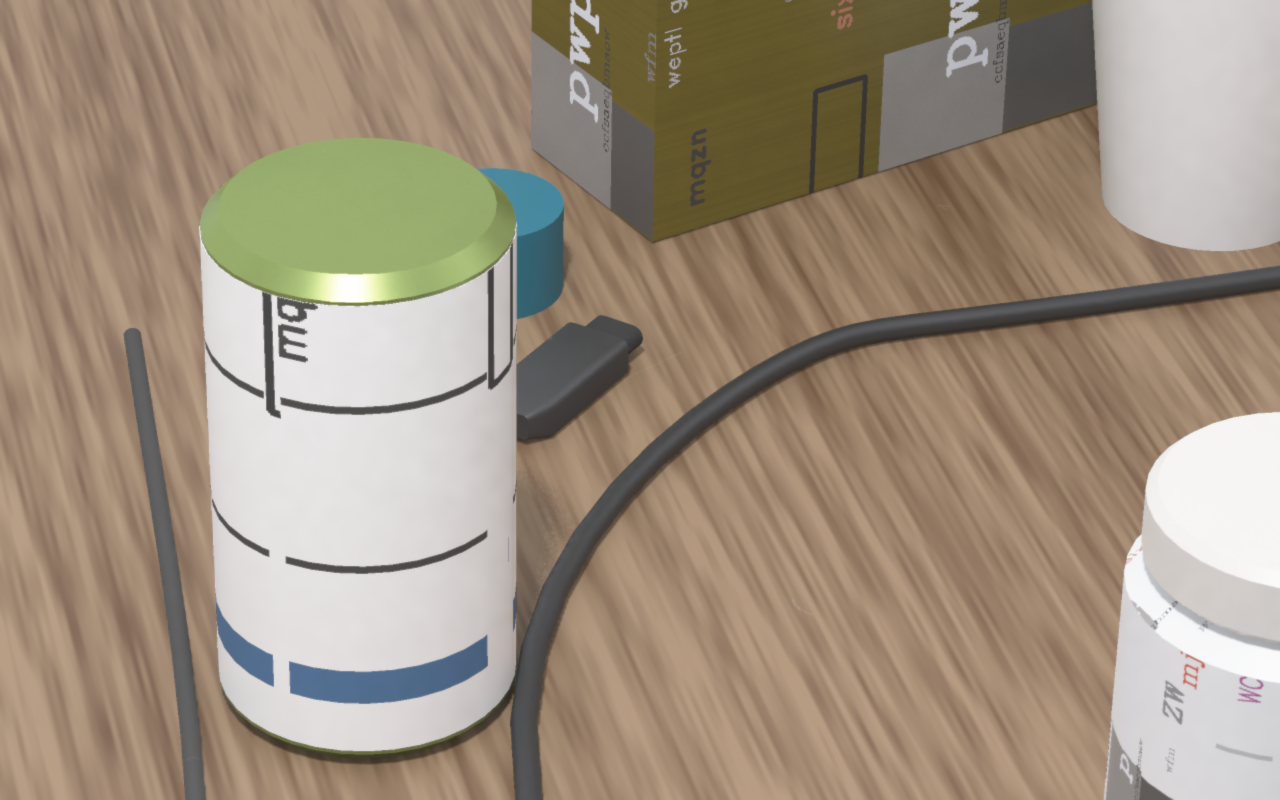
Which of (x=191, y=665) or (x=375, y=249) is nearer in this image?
(x=375, y=249)

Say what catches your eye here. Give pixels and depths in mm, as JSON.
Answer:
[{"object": "plug", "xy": [571, 373], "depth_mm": 1068}]

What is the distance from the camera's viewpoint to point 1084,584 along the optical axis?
3.324ft

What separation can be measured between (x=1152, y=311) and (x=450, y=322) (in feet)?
0.917

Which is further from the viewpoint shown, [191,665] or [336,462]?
[191,665]

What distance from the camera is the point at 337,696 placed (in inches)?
36.94

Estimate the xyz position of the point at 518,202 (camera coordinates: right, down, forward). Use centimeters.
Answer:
(-3.1, -5.0, 111.2)

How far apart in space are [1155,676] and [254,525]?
0.756 ft

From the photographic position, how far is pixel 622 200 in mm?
1150

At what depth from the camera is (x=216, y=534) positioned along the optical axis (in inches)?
37.14

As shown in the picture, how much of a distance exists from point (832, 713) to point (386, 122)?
11.55 inches

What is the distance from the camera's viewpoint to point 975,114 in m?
1.187

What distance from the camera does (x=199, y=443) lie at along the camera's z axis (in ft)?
3.472

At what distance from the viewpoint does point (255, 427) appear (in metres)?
0.910

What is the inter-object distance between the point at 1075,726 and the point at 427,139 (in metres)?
0.307

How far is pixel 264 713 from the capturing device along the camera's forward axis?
95.0 centimetres

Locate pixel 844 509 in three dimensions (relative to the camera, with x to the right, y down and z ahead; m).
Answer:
(0.049, 0.026, 1.038)

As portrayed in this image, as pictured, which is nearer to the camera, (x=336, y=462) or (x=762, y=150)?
(x=336, y=462)
